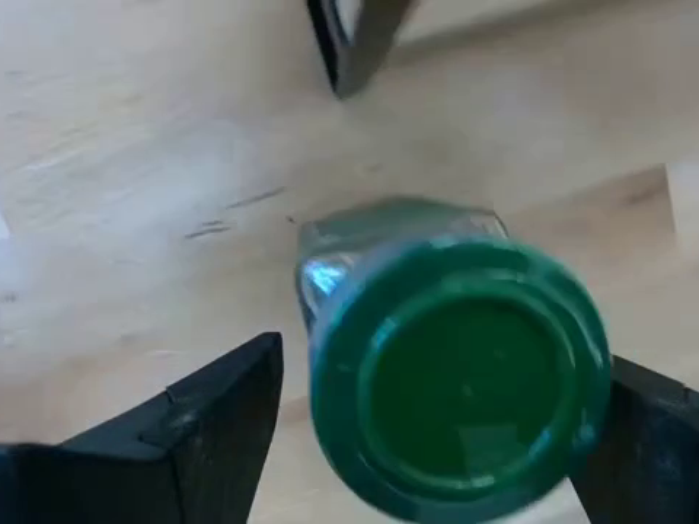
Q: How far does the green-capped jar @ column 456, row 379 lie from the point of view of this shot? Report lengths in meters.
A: 0.065 m
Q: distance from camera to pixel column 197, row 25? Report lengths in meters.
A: 0.152 m
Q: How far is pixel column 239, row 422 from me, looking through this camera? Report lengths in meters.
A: 0.078 m
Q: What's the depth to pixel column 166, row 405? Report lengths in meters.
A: 0.069 m
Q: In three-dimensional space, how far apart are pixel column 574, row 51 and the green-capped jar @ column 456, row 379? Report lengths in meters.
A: 0.148 m
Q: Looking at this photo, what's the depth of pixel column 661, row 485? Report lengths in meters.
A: 0.064 m
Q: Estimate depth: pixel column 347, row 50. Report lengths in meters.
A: 0.124 m
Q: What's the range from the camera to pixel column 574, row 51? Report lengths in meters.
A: 0.163 m
